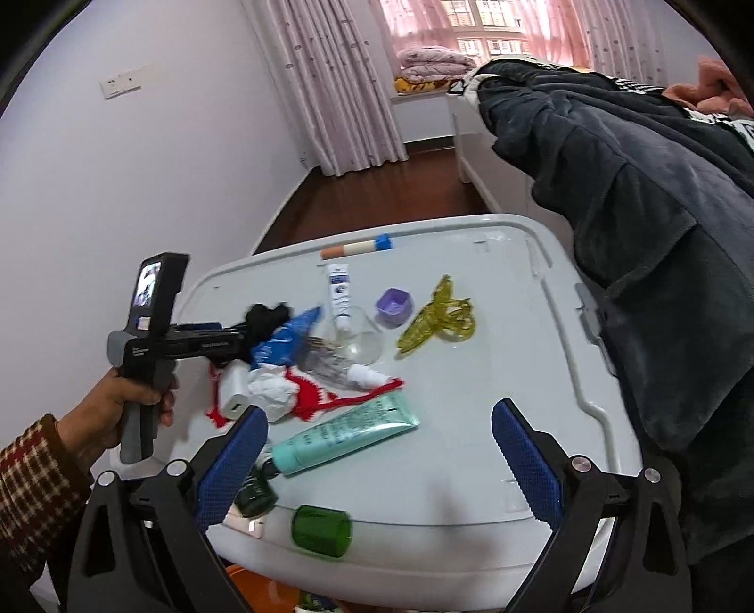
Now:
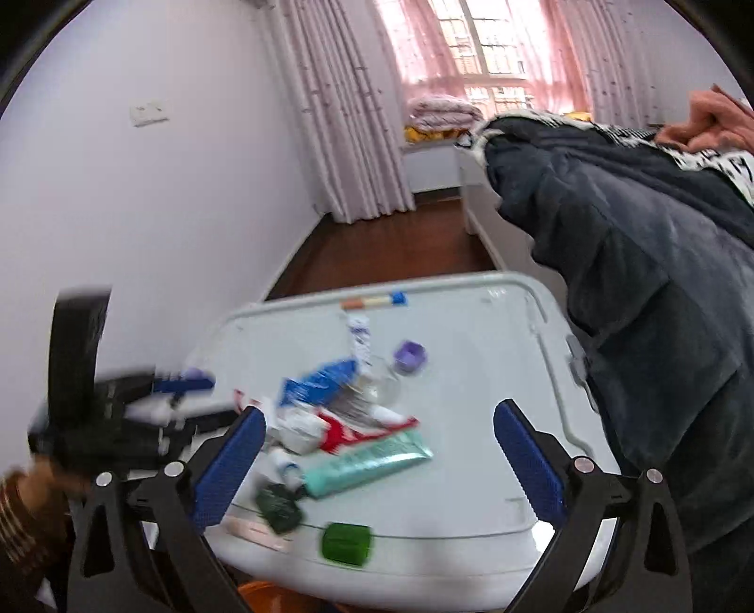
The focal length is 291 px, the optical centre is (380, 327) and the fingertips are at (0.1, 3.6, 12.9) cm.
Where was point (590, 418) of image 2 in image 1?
[605, 385]
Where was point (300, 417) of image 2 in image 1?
[267, 381]
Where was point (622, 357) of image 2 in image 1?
[641, 312]
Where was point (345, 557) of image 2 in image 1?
[322, 546]
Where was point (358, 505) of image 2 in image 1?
[334, 484]
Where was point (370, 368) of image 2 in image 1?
[349, 320]
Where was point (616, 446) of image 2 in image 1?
[636, 417]
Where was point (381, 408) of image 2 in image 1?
[362, 367]
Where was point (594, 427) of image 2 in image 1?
[609, 395]
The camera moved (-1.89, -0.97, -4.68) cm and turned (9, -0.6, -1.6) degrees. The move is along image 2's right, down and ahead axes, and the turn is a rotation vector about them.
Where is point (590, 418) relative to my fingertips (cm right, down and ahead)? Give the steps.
Same point in image 1: (605, 385)
Lens distortion: too large to triangulate
Depth ≈ 22.0 cm
Right of the camera ≈ 20.7 cm
Down from the camera ≈ 9.0 cm
Offset = (right, down, depth) − fingertips = (20.7, 9.0, 22.0) − (0.1, 3.6, 12.9) = (20.6, 5.4, 9.1) cm
Would the fingertips close on that exact spot? no
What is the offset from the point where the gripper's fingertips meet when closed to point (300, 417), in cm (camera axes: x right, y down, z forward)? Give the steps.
Same point in image 1: (267, 381)
Lens distortion: too large to triangulate
Depth ≈ 28.0 cm
Right of the camera ≈ -8.1 cm
Down from the camera ≈ 9.3 cm
Offset = (right, down, depth) − fingertips = (-8.1, 9.3, 28.0) − (0.1, 3.6, 12.9) = (-8.2, 5.7, 15.1) cm
Would the fingertips close on that exact spot? no
